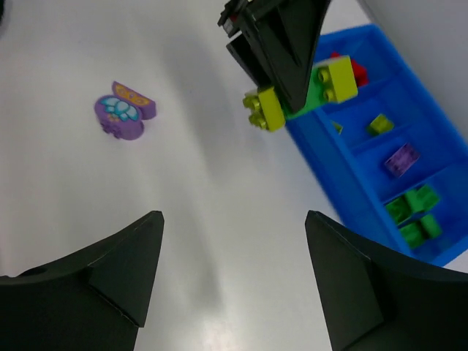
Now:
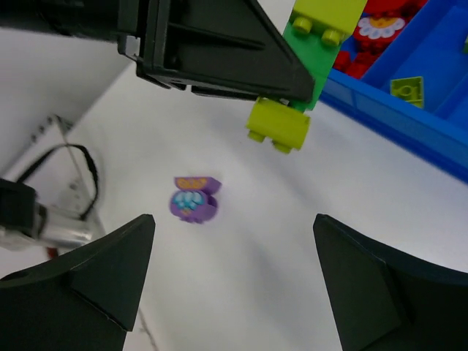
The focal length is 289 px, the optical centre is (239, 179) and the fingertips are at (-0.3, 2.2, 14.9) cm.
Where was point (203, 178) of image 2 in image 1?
[146, 99]
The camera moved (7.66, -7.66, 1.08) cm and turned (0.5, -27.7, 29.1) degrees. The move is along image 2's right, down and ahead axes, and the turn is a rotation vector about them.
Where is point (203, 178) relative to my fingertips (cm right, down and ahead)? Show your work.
Same point in image 1: (146, 99)
Lens distortion: small
Corrected for the turn = (146, 99) rotated by (-0.5, 27.7, -29.1) degrees = (259, 124)
Shift in x = 259 − 203 = 56 px
Pixels from centre = 259 − 239 = 20 px
Depth = (focal length × move right − pixels from centre × move ahead) / shift = (289 × 7.66 − 20 × 1.08) / 56 = (2213.74 − 21.6) / 56 = 2192.14 / 56 = 39.1 cm
Right of the camera ≈ -4.8 cm
Down from the camera ≈ 0.0 cm
From the fingertips = (right, down, depth) − fingertips = (-4.8, 0.0, 39.1) − (-0.3, 2.2, 14.9) = (-4.5, -2.2, 24.2) cm
Would the fingertips close on that exact spot? no
